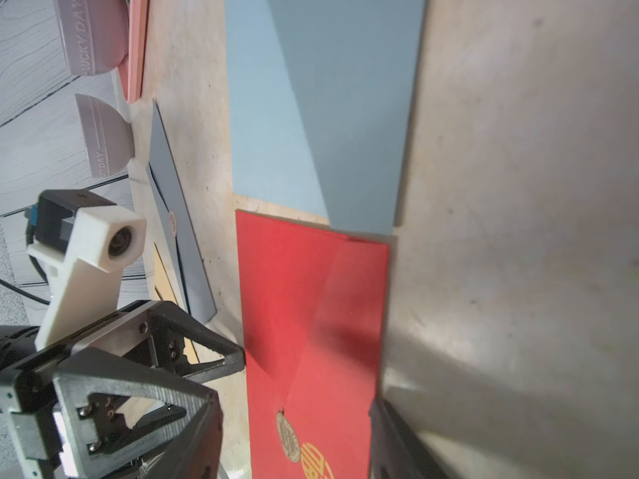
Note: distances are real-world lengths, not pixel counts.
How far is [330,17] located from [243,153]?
7.1 cm

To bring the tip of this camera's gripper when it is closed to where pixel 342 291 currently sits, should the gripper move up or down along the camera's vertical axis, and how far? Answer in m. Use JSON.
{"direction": "up", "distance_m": 0.038}

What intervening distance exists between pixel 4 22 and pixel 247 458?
0.750m

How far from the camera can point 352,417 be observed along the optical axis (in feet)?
0.333

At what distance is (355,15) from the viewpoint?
0.079 metres

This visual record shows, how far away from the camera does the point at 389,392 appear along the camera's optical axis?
89 mm

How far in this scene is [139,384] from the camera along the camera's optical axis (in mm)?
121

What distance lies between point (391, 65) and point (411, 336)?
2.71 inches

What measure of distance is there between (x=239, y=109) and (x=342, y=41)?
0.069 metres

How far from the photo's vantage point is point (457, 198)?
66 millimetres

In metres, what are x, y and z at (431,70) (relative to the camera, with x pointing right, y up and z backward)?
(0.025, 0.036, -0.066)

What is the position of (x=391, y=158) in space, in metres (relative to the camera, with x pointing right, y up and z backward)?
(0.019, 0.020, -0.077)

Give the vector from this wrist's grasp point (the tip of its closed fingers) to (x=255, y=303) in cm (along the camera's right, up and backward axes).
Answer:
(-3.1, 2.0, -6.2)

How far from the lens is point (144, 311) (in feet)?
0.562

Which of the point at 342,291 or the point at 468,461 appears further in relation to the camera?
the point at 342,291

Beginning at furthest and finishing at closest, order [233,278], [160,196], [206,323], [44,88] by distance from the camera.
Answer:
[44,88]
[160,196]
[206,323]
[233,278]

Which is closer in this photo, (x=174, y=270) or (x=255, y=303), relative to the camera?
(x=255, y=303)

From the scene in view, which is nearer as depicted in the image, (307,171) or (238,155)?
(307,171)

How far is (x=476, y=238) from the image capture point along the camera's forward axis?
64mm

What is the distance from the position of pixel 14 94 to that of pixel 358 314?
2.359 ft

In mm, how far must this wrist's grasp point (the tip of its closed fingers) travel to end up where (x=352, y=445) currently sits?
31

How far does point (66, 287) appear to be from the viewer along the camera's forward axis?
13.0cm

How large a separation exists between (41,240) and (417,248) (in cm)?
17.7

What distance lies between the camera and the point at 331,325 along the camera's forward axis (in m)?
0.104

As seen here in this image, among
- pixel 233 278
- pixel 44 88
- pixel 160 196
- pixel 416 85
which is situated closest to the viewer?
pixel 416 85

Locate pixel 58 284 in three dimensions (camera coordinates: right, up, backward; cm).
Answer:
(-13.8, -2.2, -12.9)

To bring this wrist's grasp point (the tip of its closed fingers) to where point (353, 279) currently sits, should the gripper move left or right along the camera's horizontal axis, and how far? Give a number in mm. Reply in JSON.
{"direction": "right", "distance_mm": 19}
